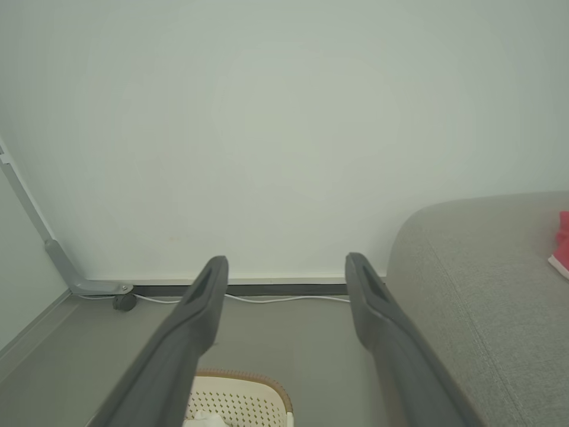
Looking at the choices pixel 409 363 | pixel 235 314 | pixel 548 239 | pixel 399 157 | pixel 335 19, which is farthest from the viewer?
pixel 235 314

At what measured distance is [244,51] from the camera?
0.592 metres

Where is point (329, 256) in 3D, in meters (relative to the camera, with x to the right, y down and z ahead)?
(0.119, 0.117, 0.791)

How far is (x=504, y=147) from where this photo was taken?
60.5 centimetres

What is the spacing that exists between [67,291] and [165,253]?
36.5cm

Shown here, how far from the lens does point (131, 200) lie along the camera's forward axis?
0.786 metres

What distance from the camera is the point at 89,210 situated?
817 mm

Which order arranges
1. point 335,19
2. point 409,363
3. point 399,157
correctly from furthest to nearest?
point 399,157
point 335,19
point 409,363

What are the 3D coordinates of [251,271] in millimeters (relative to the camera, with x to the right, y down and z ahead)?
(-100, 170, 850)

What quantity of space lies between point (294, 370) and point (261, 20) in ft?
2.346

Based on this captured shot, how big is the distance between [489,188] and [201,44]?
26.68 inches

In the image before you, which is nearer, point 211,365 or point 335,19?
point 335,19

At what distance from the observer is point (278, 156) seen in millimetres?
680

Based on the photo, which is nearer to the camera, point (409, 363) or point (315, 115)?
point (409, 363)

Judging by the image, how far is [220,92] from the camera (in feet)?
2.075

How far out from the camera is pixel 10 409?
60.3 cm

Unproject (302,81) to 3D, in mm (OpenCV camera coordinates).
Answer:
(34, -262, 603)

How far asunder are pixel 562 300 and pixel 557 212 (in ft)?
0.637

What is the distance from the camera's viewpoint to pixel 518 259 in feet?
1.078

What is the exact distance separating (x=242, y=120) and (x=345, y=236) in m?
0.376

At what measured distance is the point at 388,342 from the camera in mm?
72

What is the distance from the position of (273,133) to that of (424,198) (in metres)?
0.374

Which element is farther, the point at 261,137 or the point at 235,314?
the point at 235,314
